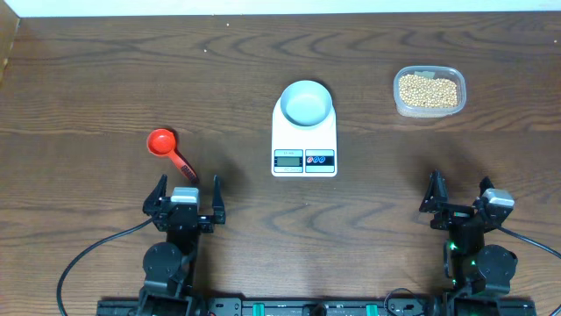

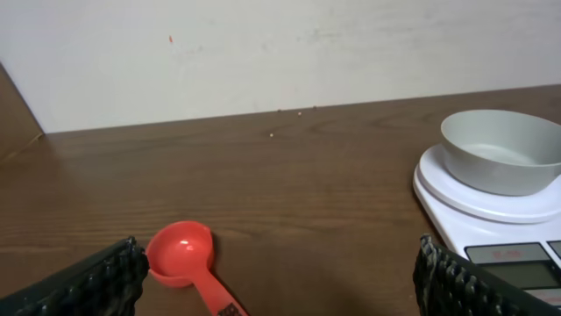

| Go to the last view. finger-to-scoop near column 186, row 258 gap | 22.9 centimeters |
